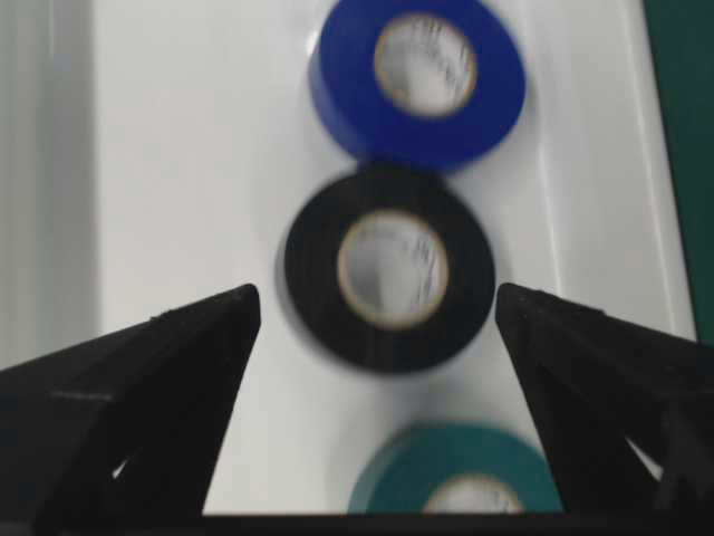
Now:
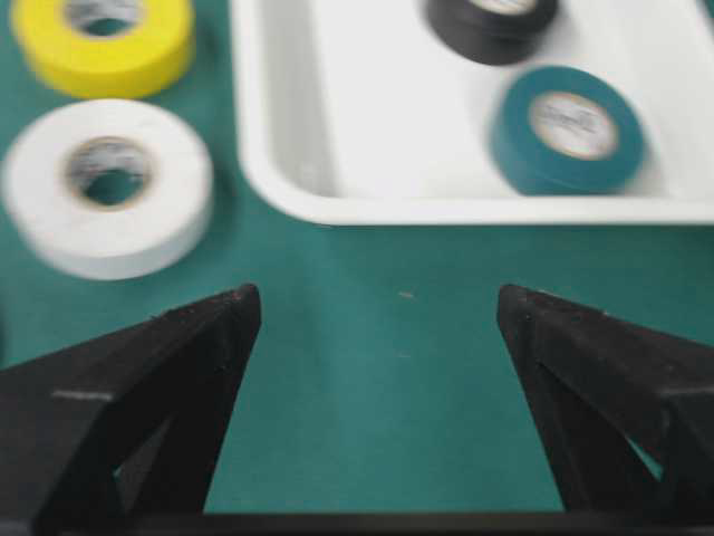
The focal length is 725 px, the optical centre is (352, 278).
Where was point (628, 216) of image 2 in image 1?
out of view
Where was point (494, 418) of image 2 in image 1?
out of view
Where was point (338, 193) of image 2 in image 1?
out of view
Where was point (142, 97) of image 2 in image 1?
out of view
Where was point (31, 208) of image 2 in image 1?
out of view
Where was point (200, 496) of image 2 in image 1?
on the gripper
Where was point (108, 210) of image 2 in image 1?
out of view
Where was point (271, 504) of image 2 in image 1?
out of view
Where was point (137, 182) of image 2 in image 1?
out of view
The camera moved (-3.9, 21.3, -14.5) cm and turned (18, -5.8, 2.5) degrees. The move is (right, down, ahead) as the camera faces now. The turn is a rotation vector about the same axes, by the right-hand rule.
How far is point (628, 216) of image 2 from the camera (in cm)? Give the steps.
In image 1: out of view, so can't triangulate
Depth by eye ≈ 28.1 cm
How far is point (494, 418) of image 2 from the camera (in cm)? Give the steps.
In image 1: out of view, so can't triangulate
Depth by eye ≈ 28.1 cm
